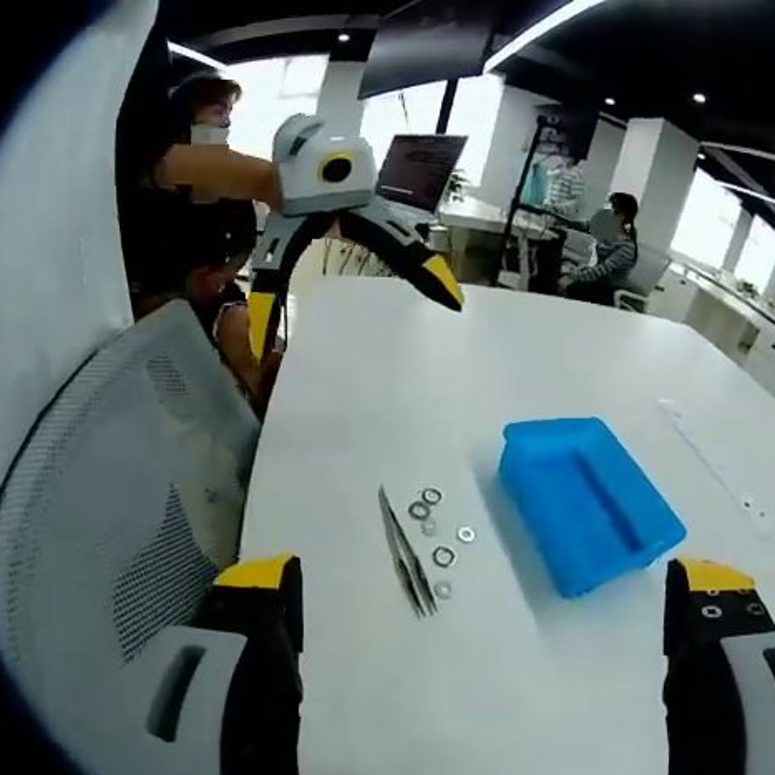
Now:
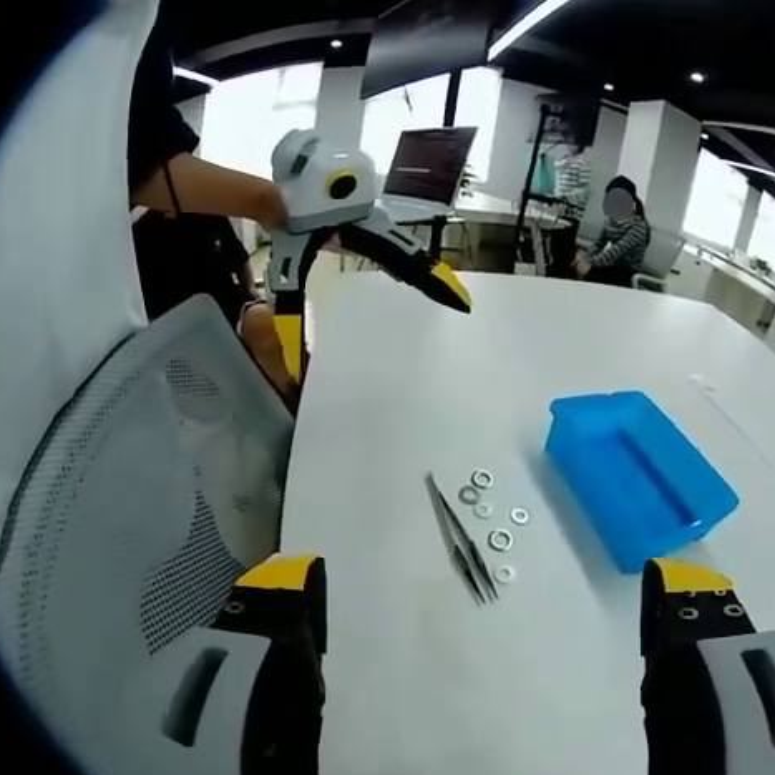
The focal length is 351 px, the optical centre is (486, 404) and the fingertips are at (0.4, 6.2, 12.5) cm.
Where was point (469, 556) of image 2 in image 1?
[412, 570]
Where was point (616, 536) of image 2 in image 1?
[560, 560]
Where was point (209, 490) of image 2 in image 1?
[180, 488]
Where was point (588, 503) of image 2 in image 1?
[534, 526]
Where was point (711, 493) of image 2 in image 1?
[659, 523]
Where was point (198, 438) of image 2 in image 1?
[173, 434]
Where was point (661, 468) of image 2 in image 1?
[613, 494]
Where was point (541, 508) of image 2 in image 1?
[488, 528]
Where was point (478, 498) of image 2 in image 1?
[428, 514]
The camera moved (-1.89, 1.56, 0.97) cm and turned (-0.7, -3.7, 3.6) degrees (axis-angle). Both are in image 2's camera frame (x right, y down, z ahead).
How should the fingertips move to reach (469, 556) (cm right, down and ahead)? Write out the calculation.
Match in image 1: (412, 570)
Lens distortion: too large to triangulate
Depth by eye ≈ 23.9 cm
Right of the camera ≈ -1.3 cm
Down from the camera ≈ 11.1 cm
Offset = (right, down, depth) - fingertips = (-1.3, 11.1, 23.9) - (0.4, 6.2, 12.5) = (-1.7, 4.9, 11.4) cm
Would closing now pinch that exact spot? no
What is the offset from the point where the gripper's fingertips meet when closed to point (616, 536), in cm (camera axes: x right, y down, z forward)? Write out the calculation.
Match in image 1: (560, 560)
Lens distortion: too large to triangulate
Depth by eye ≈ 24.5 cm
Right of the camera ≈ 10.0 cm
Down from the camera ≈ 10.2 cm
Offset = (right, down, depth) - fingertips = (10.0, 10.2, 24.5) - (0.4, 6.2, 12.5) = (9.6, 4.0, 12.0) cm
Would closing now pinch that exact spot? no
